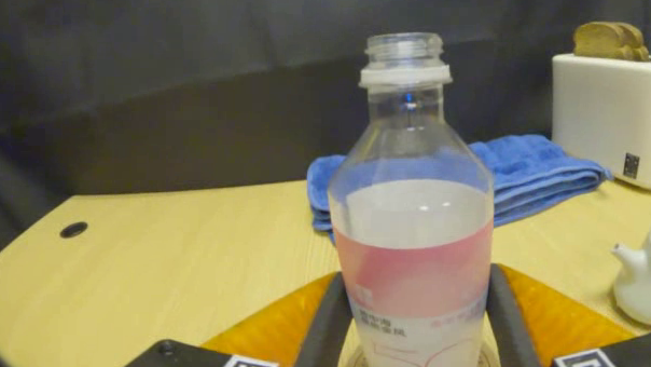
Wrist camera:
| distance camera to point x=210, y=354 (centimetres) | 9 |
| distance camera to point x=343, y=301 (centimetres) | 14 |
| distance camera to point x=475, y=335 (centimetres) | 13 |
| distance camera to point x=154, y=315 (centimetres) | 26 |
